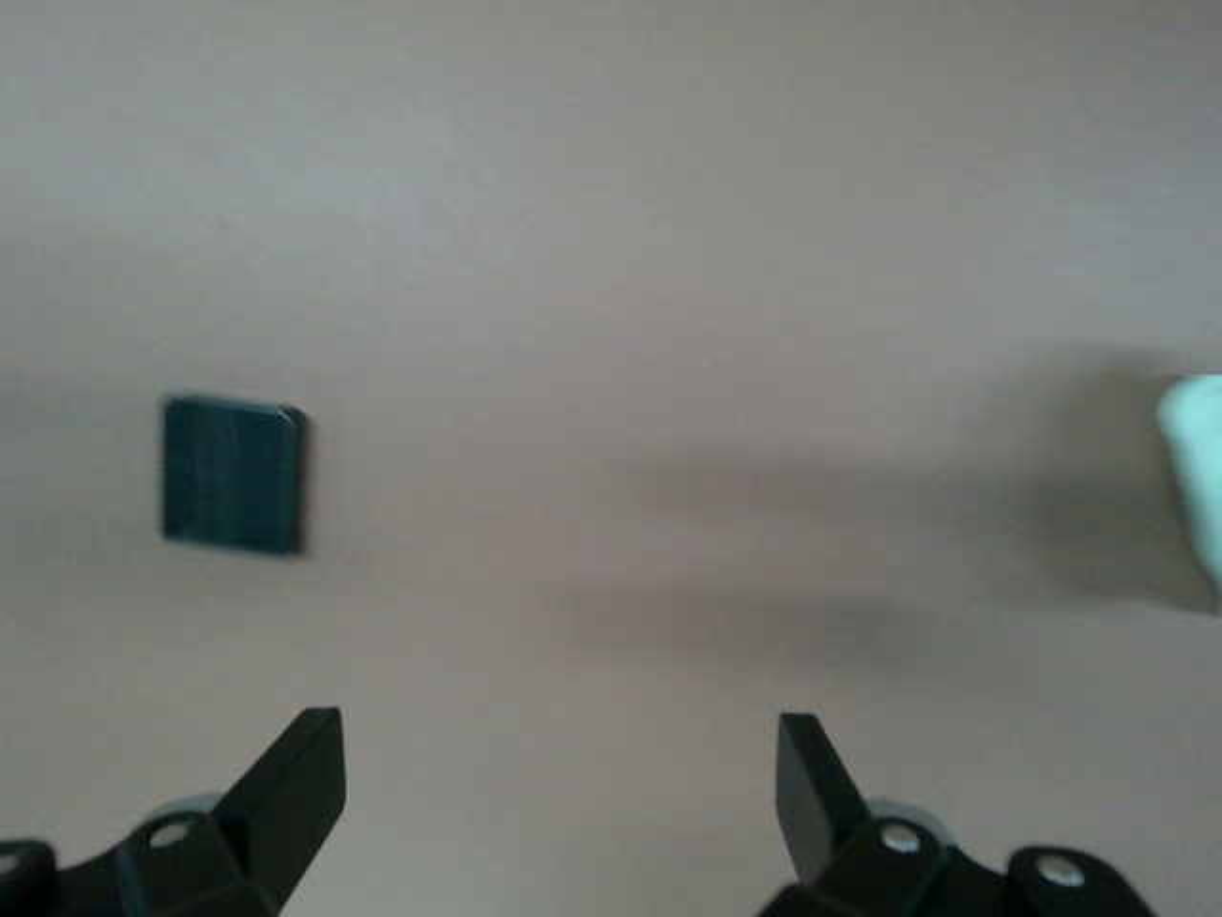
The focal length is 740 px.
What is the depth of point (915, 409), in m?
0.387
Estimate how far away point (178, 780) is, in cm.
44.7
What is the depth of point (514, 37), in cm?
36.5
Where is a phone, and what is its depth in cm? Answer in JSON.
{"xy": [231, 474], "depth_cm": 39.7}
